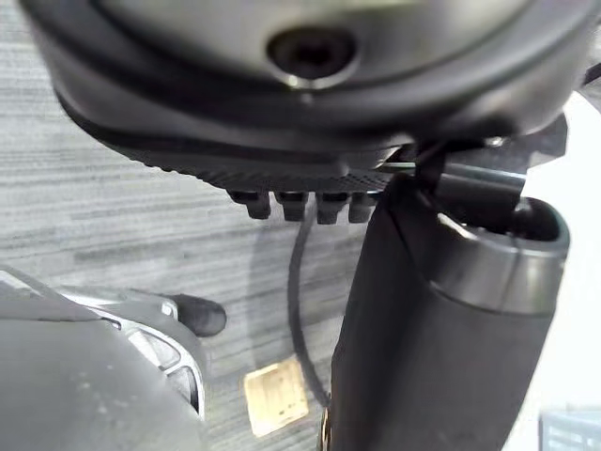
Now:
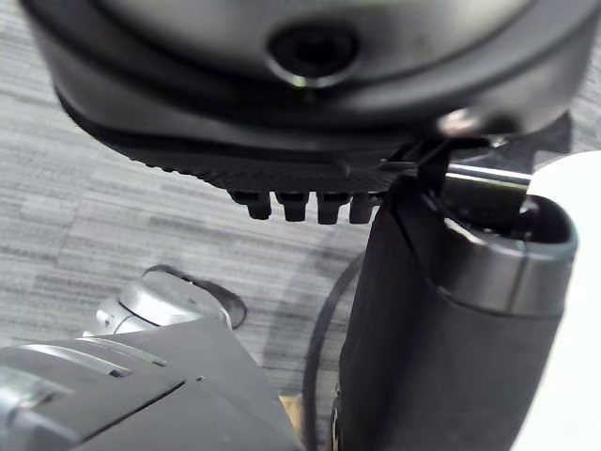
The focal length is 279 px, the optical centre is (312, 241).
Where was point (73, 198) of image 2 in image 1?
[12, 260]
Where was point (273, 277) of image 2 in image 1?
[247, 261]
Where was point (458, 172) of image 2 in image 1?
moved
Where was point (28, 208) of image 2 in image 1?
out of view
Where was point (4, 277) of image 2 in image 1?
out of view
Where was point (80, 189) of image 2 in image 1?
[14, 248]
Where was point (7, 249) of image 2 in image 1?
out of view
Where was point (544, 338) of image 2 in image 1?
on the gripper
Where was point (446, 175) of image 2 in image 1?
on the gripper
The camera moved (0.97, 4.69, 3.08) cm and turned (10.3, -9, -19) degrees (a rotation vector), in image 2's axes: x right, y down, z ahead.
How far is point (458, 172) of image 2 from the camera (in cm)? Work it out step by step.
Match in image 1: it moved, so can't triangulate
Depth by eye ≈ 4.9 cm
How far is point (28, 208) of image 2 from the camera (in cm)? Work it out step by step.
Match in image 1: out of view, so can't triangulate
Depth by eye ≈ 50.9 cm
